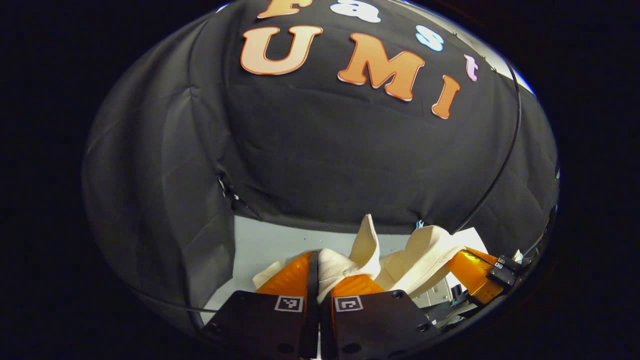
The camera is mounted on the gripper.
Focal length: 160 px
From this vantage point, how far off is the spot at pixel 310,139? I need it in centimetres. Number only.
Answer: 67.6
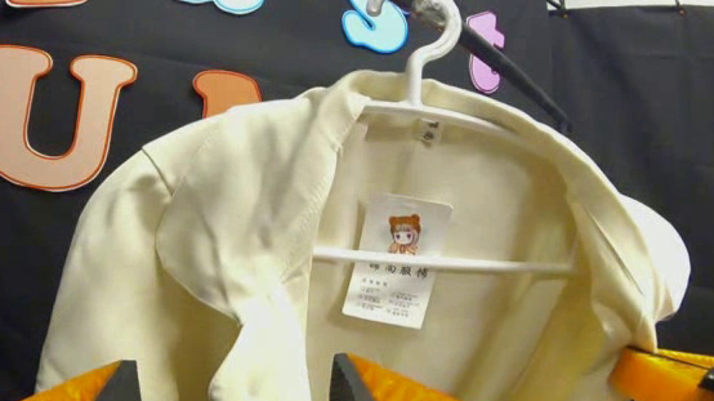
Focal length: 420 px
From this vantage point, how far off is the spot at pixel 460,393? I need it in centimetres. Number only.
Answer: 25.1
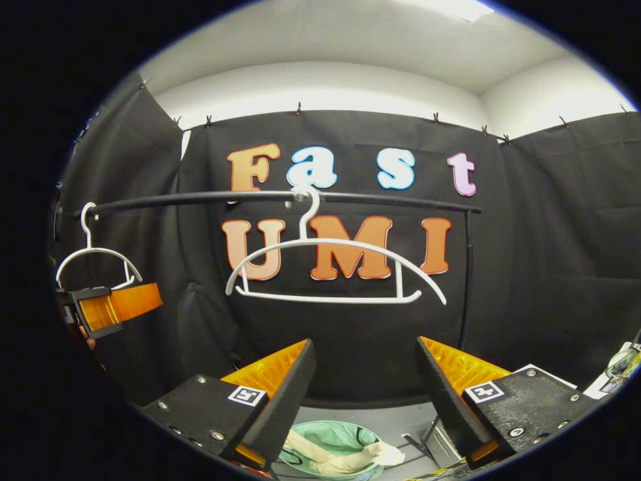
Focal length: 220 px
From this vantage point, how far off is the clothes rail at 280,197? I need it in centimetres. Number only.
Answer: 32.6
